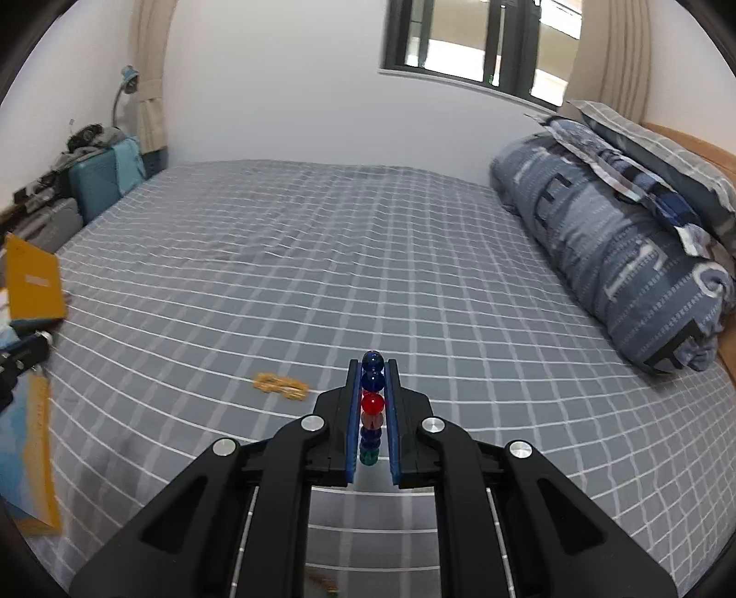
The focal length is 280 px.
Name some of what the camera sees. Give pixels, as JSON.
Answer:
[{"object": "multicoloured bead bracelet", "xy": [371, 404]}]

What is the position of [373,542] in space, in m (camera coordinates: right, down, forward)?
(-0.002, 0.199, 0.170)

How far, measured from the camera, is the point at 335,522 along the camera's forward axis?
0.181 meters

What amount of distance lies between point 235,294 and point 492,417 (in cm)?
41.5

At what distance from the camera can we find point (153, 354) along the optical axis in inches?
11.34

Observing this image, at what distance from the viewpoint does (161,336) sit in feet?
1.043

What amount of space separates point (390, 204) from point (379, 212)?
0.061 meters

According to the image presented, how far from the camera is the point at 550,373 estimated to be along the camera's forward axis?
34.0 cm

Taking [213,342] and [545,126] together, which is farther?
[545,126]

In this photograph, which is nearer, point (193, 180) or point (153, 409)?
point (153, 409)

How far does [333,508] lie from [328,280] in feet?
1.211

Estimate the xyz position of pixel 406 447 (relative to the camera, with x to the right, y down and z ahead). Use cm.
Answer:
(0.8, 3.9, 6.7)

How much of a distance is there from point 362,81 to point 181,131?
0.817 metres

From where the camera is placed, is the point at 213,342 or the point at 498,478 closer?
the point at 498,478

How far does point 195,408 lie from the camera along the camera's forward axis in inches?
9.68

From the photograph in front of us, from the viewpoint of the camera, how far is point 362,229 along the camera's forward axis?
2.189 feet

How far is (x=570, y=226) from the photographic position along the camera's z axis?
51.0 centimetres

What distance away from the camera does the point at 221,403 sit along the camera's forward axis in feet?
0.852
